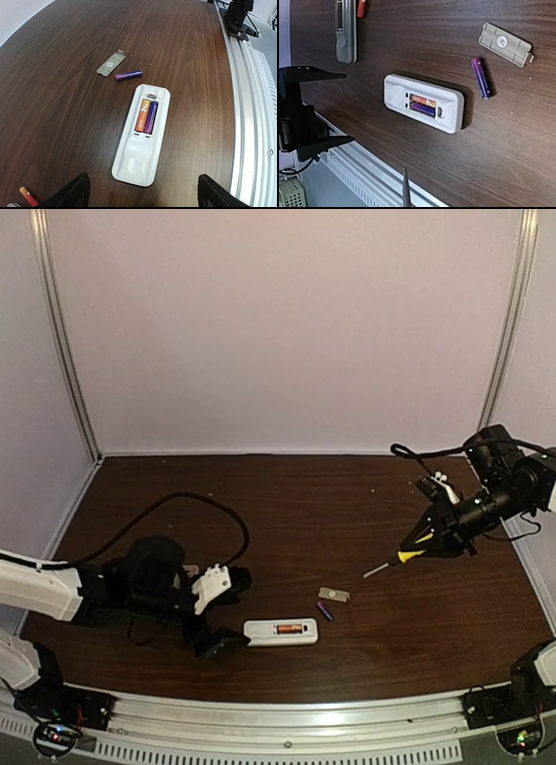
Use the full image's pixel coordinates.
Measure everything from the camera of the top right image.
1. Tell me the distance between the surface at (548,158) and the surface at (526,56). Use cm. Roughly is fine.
10
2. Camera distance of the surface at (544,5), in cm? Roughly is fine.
22
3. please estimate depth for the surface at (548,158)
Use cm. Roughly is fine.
25
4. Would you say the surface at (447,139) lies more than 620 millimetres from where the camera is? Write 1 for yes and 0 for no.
0
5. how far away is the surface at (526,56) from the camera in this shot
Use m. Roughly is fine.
0.24
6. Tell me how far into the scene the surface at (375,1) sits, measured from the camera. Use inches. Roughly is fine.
16
